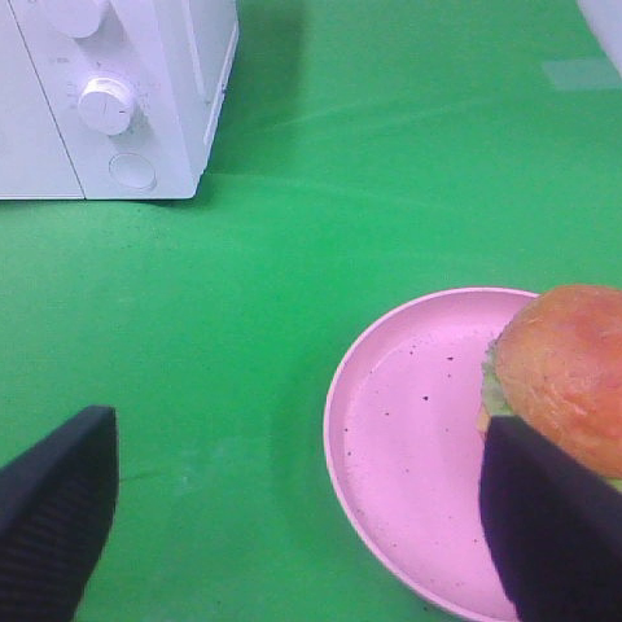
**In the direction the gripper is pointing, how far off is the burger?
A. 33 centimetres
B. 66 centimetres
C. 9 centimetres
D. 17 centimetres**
D

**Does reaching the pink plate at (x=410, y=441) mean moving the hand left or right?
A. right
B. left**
A

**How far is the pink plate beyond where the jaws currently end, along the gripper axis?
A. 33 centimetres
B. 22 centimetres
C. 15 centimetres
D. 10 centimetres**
B

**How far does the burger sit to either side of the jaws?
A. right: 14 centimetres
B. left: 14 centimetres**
A

